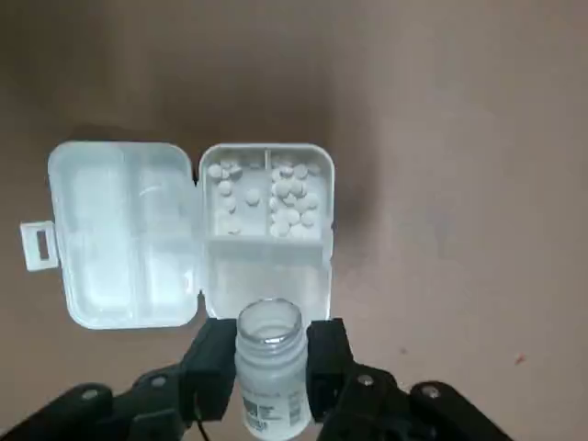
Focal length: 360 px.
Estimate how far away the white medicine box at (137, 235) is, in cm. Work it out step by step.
Real size ~ 16.3 cm
Opposite edges: (22, 235), (332, 235)
Size in the image = 332 - 22 = 310 px
Distance from the camera = focal length * real size / size in the image = 360 * 16.3 / 310 = 18.9 cm
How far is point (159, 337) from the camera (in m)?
0.238
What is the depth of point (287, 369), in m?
0.119
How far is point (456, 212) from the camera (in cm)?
21.3
